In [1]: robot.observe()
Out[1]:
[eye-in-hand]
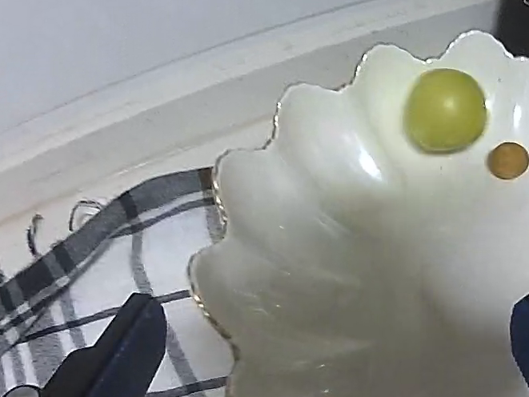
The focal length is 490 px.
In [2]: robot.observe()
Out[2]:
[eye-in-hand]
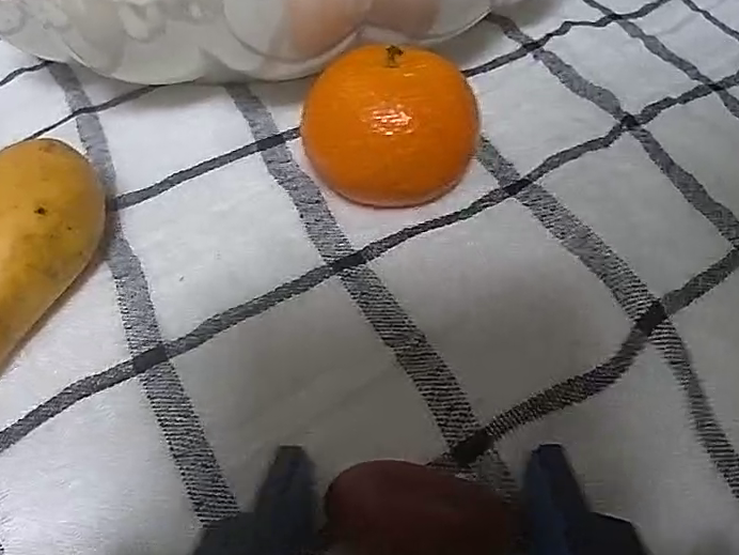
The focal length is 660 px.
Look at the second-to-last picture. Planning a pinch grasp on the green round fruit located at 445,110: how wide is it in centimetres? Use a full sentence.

Edge to edge, the green round fruit located at 445,110 spans 5.2 cm.

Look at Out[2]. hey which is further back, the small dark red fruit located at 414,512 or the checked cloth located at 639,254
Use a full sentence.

Between the small dark red fruit located at 414,512 and the checked cloth located at 639,254, the one lying at greater depth is the checked cloth.

